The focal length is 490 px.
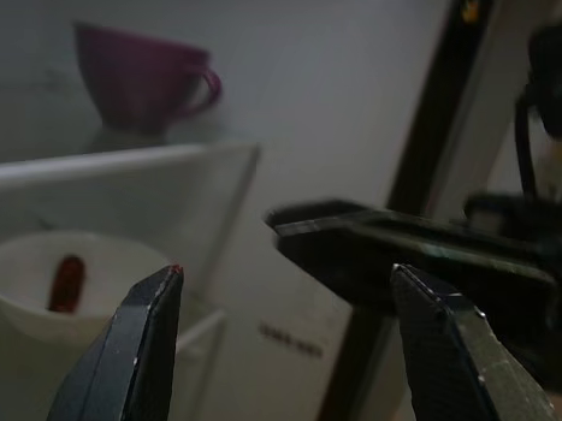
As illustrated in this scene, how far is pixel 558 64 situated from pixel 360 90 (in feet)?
0.770

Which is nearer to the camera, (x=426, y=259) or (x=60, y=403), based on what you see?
(x=60, y=403)

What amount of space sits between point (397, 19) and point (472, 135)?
101mm

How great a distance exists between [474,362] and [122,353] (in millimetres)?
54

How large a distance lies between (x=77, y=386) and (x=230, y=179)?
1.197 ft

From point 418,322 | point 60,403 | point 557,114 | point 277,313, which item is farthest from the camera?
point 277,313

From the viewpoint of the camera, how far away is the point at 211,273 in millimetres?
452

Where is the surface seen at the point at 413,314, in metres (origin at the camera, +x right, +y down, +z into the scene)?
(0.026, 0.021, 0.098)

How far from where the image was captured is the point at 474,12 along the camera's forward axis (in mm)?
348

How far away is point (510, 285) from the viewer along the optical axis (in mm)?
121

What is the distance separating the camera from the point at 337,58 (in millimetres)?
387

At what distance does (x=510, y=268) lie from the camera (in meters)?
0.122

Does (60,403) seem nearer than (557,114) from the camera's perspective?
Yes

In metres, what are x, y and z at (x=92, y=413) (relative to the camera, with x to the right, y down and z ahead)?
(-0.026, 0.028, 0.065)

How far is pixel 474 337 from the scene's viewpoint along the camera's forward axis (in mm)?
79

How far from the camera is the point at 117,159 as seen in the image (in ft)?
0.875

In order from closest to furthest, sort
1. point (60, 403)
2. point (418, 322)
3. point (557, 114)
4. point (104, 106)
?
point (60, 403), point (418, 322), point (557, 114), point (104, 106)

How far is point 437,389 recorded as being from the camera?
3.33 inches

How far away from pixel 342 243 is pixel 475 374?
0.052m

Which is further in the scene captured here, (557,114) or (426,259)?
(557,114)

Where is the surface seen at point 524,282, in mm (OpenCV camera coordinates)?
(60, 18, 122)

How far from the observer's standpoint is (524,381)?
0.073m

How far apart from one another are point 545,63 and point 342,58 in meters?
0.239
